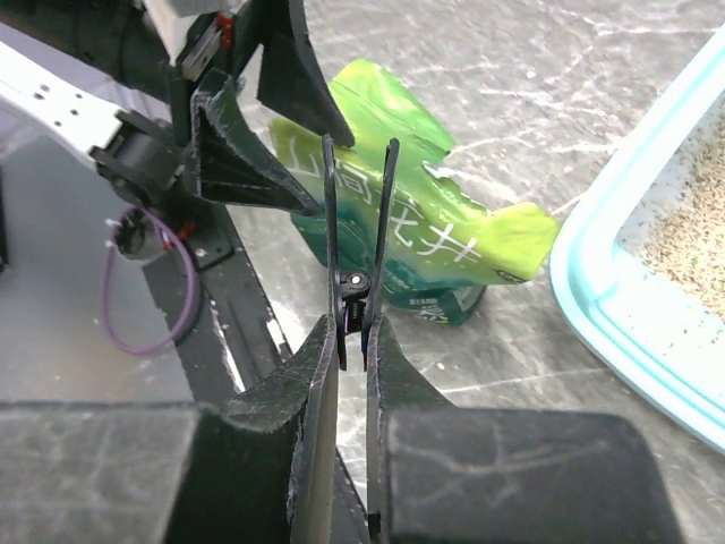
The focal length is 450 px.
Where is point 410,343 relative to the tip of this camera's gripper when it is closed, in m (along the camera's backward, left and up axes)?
(-0.328, -0.048, -0.061)

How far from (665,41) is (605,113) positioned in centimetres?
13.9

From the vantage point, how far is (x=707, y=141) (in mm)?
500

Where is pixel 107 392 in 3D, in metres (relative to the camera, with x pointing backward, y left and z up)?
(-0.509, 0.304, -0.142)

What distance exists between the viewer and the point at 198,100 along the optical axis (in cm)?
20.8

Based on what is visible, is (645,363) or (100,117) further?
(100,117)

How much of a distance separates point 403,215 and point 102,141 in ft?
1.071

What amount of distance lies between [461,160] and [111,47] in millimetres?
401

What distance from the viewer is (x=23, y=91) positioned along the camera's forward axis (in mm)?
411

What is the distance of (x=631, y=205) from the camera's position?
36.9cm

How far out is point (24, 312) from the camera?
1.855 feet

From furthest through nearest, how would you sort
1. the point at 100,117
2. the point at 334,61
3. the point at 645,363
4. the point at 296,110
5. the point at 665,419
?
the point at 334,61
the point at 100,117
the point at 665,419
the point at 645,363
the point at 296,110

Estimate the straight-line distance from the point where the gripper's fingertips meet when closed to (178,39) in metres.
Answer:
0.168

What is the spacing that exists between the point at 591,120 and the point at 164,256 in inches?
21.91

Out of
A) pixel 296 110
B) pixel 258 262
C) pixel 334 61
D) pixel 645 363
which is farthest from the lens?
pixel 334 61

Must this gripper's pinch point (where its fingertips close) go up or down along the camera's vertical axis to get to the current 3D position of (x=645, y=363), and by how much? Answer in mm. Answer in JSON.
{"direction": "down", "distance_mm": 54}

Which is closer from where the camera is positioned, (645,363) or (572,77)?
(645,363)

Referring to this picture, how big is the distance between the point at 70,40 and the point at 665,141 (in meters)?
0.432

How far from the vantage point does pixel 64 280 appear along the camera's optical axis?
1.881 feet

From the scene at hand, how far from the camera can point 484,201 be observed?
20.65 inches

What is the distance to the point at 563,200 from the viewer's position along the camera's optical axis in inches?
20.04

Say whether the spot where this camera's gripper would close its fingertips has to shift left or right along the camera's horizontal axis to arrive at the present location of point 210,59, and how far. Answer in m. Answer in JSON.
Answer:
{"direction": "left", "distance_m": 0.079}

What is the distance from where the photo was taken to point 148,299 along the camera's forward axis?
544 millimetres

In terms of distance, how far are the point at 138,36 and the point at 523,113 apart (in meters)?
0.460

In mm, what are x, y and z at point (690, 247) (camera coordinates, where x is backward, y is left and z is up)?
(-458, -332, 23)

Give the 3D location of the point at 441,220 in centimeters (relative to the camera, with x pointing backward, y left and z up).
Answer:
(-30.8, -4.8, 3.4)

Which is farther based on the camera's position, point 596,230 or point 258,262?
point 258,262
